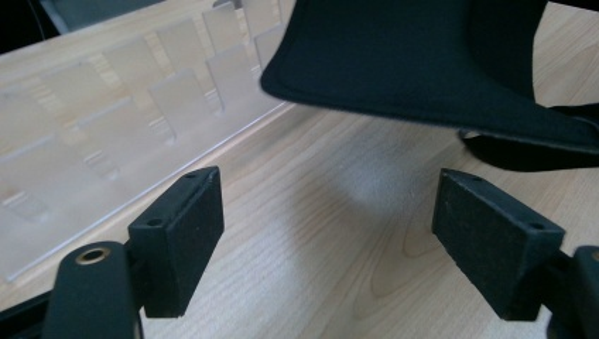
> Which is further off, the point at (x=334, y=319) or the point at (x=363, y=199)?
the point at (x=363, y=199)
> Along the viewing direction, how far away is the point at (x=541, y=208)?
roughly 184 millimetres
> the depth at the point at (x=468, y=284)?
roughly 158 millimetres
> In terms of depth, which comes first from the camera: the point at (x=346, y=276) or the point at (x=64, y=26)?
the point at (x=346, y=276)
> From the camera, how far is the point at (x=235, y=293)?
roughly 161 millimetres
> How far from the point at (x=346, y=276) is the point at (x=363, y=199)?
roughly 52 millimetres
